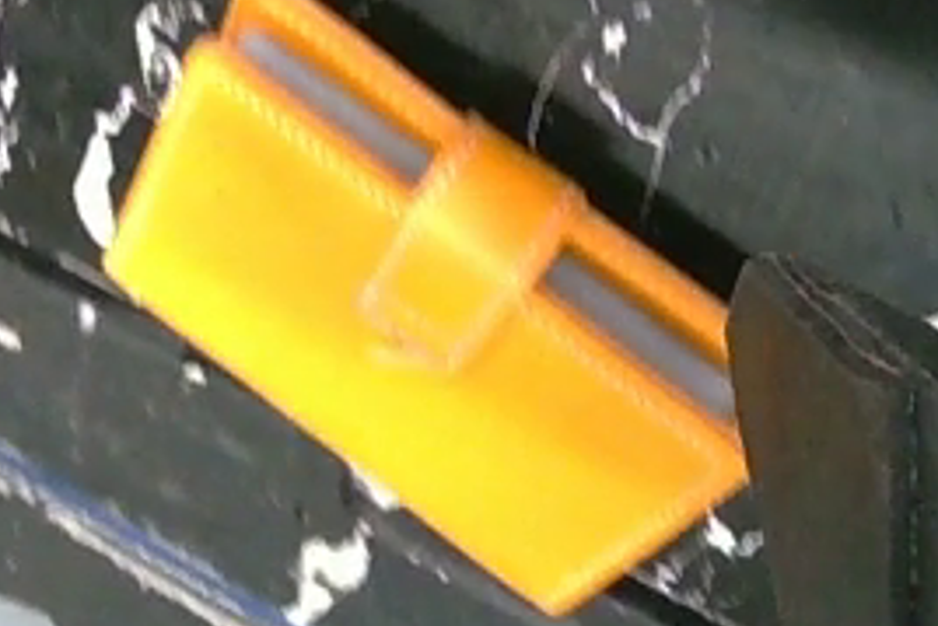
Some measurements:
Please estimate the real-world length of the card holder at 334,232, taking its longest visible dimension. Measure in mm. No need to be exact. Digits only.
104
